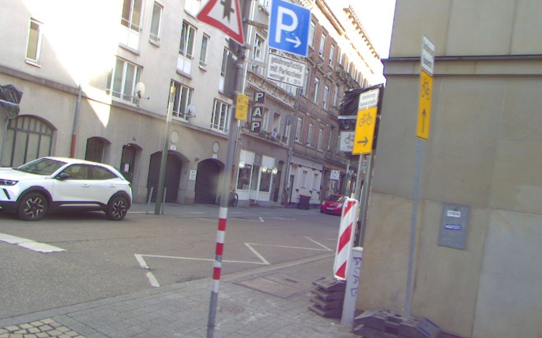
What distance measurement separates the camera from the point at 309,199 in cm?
3329

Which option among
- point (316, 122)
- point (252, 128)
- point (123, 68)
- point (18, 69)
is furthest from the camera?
point (316, 122)

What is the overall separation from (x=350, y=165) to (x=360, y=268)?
40.4m

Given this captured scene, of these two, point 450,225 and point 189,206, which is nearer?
point 450,225

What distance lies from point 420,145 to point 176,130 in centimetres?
1652

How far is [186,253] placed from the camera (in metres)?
8.46

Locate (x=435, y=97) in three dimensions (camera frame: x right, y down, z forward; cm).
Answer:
(174, -73, 462)

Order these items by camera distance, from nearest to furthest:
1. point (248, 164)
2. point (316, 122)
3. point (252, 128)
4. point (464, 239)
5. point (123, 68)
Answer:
point (464, 239) → point (123, 68) → point (252, 128) → point (248, 164) → point (316, 122)

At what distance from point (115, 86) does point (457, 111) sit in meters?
14.7

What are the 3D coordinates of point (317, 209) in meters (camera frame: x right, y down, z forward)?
(3.80, 3.19, 35.76)

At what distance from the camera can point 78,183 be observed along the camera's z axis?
11360mm

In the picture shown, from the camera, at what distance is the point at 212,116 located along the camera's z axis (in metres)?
22.0

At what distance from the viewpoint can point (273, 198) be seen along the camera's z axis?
96.5ft

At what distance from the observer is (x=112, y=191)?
1230 centimetres

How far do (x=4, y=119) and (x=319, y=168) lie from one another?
26.7 metres

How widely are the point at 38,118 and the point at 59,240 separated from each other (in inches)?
297

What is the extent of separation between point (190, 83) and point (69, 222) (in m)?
10.8

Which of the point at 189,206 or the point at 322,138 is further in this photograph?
the point at 322,138

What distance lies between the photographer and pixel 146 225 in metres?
12.0

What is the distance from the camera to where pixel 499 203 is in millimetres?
4257

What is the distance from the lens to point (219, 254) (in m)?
8.93

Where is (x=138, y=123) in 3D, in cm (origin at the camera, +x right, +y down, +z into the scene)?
(-527, -172, 1752)

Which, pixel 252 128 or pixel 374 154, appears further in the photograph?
pixel 252 128
